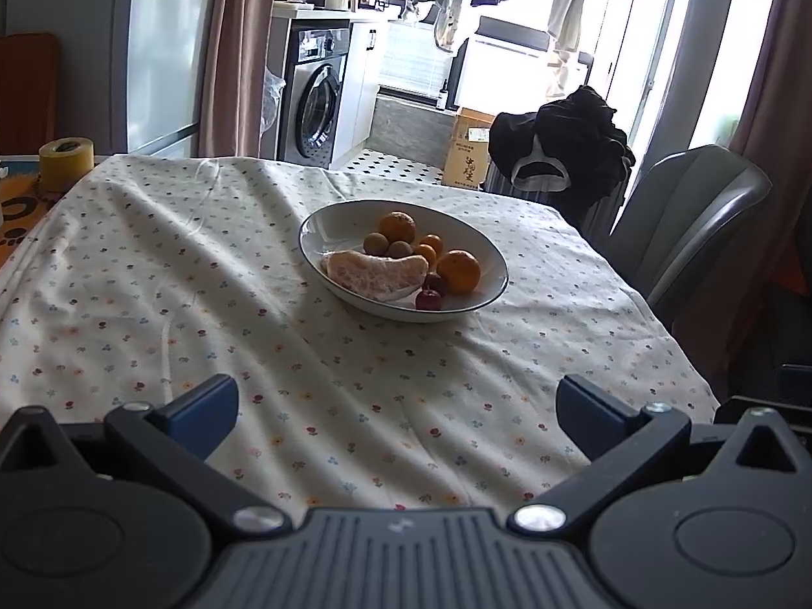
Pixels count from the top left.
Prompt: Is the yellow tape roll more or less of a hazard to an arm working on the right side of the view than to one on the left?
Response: less

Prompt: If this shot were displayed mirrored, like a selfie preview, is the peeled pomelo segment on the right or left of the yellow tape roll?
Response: left

